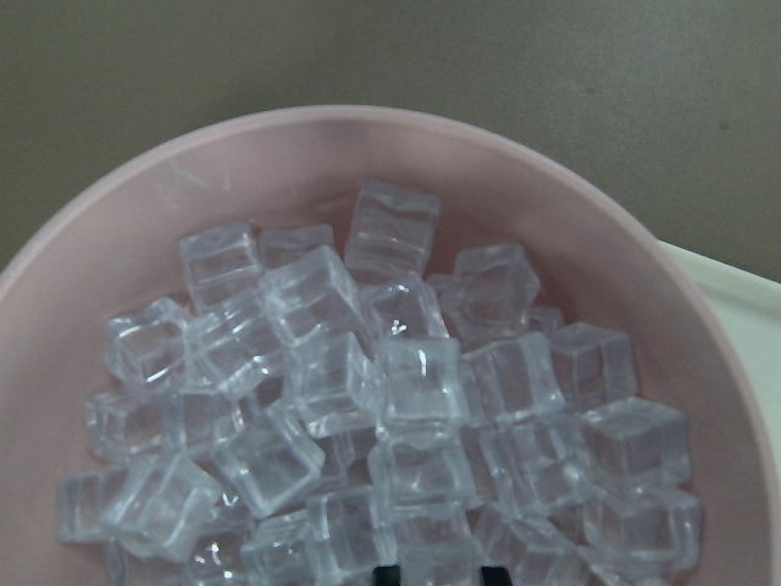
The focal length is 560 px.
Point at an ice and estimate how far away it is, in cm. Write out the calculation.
Pixel: (394, 220)
Edges: (380, 282), (401, 190)
Size in pixels = √((401 − 380)² + (282 − 190)²) = 94 px
Actual size ≈ 2.8 cm
Distance = focal length × actual size / size in pixels = 560 × 2.8 / 94 = 16.7 cm
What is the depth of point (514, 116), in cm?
23.3
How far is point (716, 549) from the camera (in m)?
0.14
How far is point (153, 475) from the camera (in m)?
0.16
